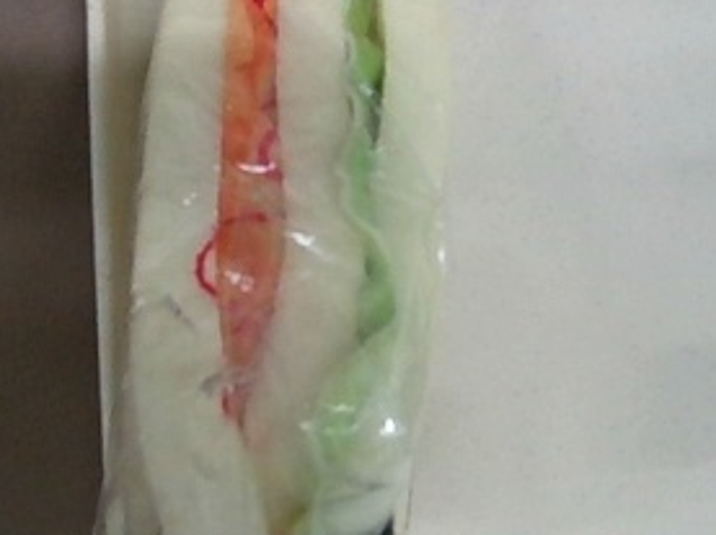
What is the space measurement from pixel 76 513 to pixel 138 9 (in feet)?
0.373

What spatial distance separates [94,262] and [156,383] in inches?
4.06

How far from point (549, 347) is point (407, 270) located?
0.112m

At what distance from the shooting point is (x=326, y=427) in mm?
124

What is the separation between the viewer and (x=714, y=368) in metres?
0.241

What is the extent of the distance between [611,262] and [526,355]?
29mm

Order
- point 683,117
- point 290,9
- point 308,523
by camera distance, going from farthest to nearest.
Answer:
point 683,117 > point 290,9 > point 308,523

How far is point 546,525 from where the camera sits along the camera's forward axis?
247 millimetres

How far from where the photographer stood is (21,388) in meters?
0.228

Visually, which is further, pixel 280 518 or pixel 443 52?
pixel 443 52

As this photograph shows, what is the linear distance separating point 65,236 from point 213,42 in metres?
0.095

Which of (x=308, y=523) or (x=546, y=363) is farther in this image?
(x=546, y=363)

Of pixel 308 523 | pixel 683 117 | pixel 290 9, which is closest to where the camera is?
pixel 308 523

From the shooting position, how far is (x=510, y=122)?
0.725 feet

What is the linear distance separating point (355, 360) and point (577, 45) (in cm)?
12.0

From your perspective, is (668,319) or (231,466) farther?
(668,319)

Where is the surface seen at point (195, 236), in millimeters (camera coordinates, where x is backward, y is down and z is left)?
(-128, -4, 20)

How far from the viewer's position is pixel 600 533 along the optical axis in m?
0.249

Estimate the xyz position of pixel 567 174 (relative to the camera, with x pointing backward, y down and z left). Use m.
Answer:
(-0.225, -0.021, -0.048)

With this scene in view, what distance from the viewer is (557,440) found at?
242 millimetres

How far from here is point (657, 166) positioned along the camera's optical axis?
22.7 cm

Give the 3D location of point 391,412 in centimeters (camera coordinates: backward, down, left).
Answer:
(-12.8, 1.8, -0.4)

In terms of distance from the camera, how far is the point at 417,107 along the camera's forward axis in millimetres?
138
